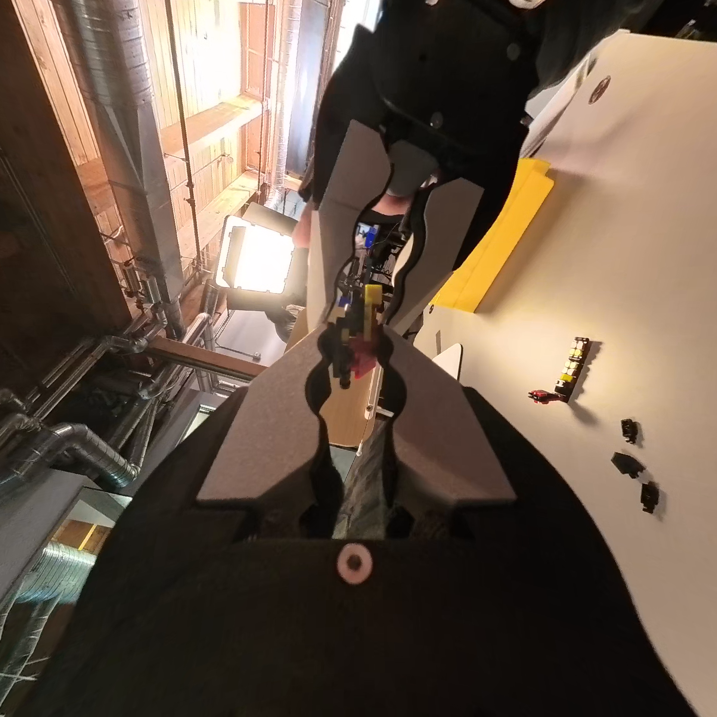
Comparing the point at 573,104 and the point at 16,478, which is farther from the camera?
the point at 16,478

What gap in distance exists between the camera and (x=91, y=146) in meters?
2.697

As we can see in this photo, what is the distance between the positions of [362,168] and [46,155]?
9.141 feet

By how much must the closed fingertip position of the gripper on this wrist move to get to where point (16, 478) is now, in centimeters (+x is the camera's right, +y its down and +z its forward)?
(-229.8, 82.3, 187.2)

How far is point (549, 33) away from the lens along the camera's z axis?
0.584 feet

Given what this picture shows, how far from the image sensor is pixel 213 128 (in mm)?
3839

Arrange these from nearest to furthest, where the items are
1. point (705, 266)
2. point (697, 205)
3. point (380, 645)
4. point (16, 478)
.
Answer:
point (380, 645) → point (705, 266) → point (697, 205) → point (16, 478)

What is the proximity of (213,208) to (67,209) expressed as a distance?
3.214 metres

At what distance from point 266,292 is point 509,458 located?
1.097 metres

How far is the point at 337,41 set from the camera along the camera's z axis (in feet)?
15.973

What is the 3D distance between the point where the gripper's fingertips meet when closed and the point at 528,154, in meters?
0.762

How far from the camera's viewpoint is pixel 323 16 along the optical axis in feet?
14.822

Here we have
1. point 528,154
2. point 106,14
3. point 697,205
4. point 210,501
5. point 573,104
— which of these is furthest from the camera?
point 106,14

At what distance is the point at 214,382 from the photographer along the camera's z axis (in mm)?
4792

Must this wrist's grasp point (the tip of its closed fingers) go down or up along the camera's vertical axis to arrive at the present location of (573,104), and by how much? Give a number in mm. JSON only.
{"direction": "up", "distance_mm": 436}

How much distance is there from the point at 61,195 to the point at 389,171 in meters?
2.893

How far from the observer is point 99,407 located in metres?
3.283

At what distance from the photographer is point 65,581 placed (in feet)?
10.154

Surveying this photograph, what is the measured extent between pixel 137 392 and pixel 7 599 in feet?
5.357

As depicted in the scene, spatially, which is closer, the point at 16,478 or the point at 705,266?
the point at 705,266

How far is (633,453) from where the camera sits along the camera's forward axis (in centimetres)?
27.3

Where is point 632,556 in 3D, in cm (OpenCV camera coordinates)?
(22.8, 16.4, 25.0)

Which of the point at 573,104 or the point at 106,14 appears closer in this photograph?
the point at 573,104

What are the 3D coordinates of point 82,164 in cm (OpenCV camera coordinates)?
(-242.6, -170.1, 264.3)

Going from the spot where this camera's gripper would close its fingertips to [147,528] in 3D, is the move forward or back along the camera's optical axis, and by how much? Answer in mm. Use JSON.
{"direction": "back", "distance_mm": 94}

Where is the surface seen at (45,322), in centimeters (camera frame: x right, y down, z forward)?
(-275.6, -32.1, 265.1)

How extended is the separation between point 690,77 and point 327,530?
1.801 meters
